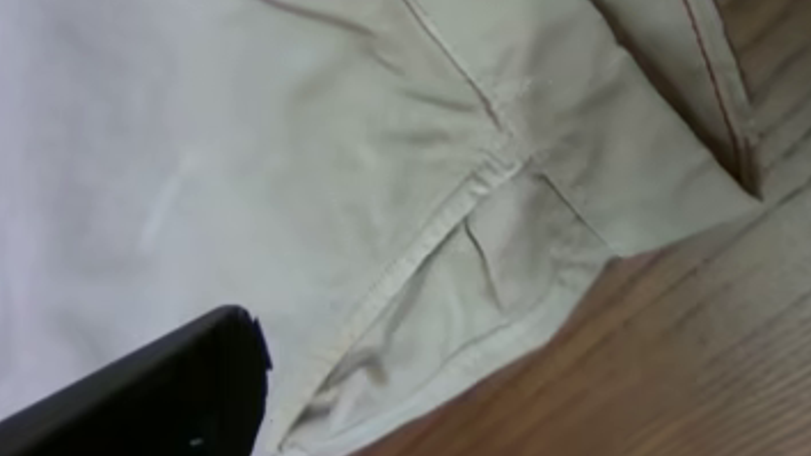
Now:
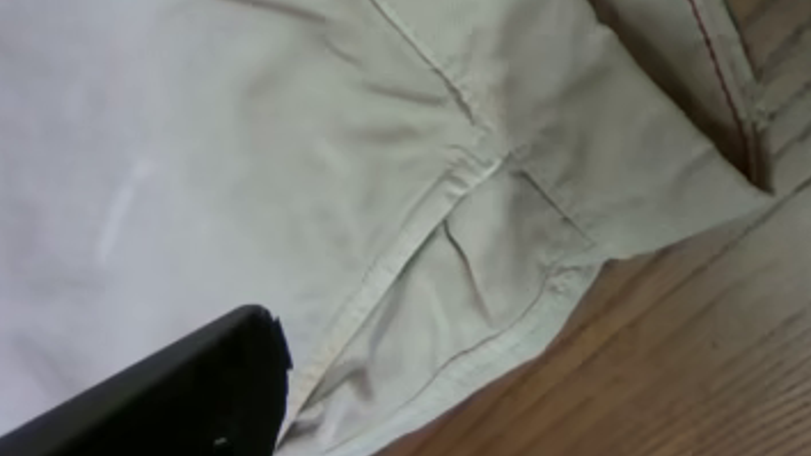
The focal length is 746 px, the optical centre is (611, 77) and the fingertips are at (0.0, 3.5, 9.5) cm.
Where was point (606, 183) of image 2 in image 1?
[616, 186]
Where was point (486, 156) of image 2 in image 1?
[509, 160]
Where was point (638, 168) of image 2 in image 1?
[646, 173]
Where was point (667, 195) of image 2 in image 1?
[670, 199]
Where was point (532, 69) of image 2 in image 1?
[556, 83]
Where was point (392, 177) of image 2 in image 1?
[422, 176]
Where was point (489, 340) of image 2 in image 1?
[499, 329]
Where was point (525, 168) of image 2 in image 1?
[544, 171]
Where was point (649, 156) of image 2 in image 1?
[656, 163]
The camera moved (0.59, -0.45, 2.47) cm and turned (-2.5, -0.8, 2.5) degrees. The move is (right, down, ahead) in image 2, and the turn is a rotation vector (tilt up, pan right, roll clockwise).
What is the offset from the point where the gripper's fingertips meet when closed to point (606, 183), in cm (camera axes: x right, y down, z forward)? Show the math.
Same point in image 1: (616, 186)
Lens distortion: small
Without the rotation = (616, 186) rotated by (2.5, 0.8, -2.5) degrees = (630, 152)
Shift in y = 152 - 183 = -31 px
Pixels from centre = 152 - 77 = 75 px
Depth = (focal length × move down - pixels from centre × move ahead) / shift = (746 × (-0.45) - 75 × 2.47) / (-31) = (-335.7 - 185.25) / (-31) = -520.95 / (-31) = 16.8 cm
Right of the camera = (x - centre x) × depth / focal length = (606 - 611) × 16.8 / 746 = -0.1 cm
Down from the camera = (y - centre y) × depth / focal length = (183 - 77) × 16.8 / 746 = 2.4 cm
From the fingertips = (right, down, depth) - fingertips = (-0.1, 2.4, 16.8) - (0.0, 3.5, 9.5) = (-0.1, -1.1, 7.3) cm
Would closing now pinch that exact spot? no
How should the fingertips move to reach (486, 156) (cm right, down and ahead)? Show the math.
Same point in image 1: (509, 160)
Lens distortion: small
Without the rotation = (509, 160) rotated by (2.5, 0.8, -2.5) degrees = (523, 131)
Shift in x = 523 - 486 = 37 px
Pixels from centre = 523 - 611 = -88 px
Depth = (focal length × move right - pixels from centre × move ahead) / shift = (746 × 0.59 - (-88) × 2.47) / 37 = (440.14 - (-217.36)) / 37 = 657.5 / 37 = 17.8 cm
Right of the camera = (x - centre x) × depth / focal length = (486 - 611) × 17.8 / 746 = -3.0 cm
Down from the camera = (y - centre y) × depth / focal length = (156 - 77) × 17.8 / 746 = 1.9 cm
From the fingertips = (right, down, depth) - fingertips = (-3.0, 1.9, 17.8) - (0.0, 3.5, 9.5) = (-3.0, -1.6, 8.3) cm
Would closing now pinch that exact spot? no
